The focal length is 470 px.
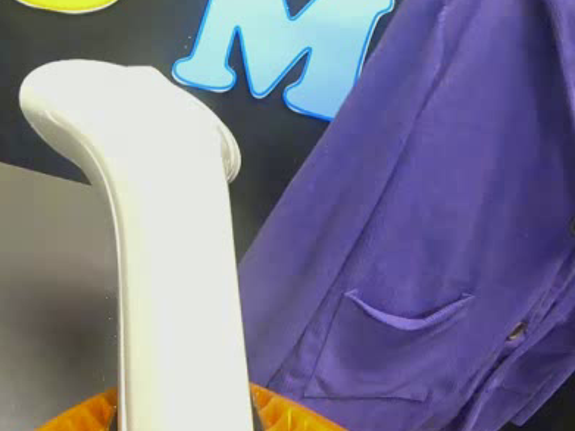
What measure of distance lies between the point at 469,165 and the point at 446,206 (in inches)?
1.57

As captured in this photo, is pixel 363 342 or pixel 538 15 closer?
pixel 538 15

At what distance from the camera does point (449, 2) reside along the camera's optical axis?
0.29 metres

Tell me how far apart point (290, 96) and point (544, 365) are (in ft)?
2.13

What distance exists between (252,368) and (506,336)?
0.798ft

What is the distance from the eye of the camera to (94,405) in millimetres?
115

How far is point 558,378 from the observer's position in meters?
0.46

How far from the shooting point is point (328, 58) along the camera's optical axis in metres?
0.80

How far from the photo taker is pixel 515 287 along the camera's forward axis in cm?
39.3

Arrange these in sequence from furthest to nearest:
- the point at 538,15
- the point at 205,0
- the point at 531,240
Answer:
the point at 205,0 → the point at 531,240 → the point at 538,15

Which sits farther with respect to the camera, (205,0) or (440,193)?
(205,0)

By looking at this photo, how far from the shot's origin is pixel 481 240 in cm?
37.1

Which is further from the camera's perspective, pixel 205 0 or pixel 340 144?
pixel 205 0

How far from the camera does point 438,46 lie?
0.980 feet

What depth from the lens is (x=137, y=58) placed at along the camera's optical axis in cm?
72.7

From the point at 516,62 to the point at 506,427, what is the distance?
97.3cm

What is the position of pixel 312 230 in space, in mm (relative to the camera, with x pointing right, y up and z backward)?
(20, -13, -371)

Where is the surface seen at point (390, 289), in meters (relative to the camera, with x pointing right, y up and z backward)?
(0.086, -0.070, -0.382)

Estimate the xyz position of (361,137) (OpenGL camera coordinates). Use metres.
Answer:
(0.055, 0.064, -0.340)

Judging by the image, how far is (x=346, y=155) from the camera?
1.142 feet

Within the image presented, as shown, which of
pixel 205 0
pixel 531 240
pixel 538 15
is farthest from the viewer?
pixel 205 0

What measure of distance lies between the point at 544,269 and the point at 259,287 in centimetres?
26.2

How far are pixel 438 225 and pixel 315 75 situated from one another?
1.777 feet
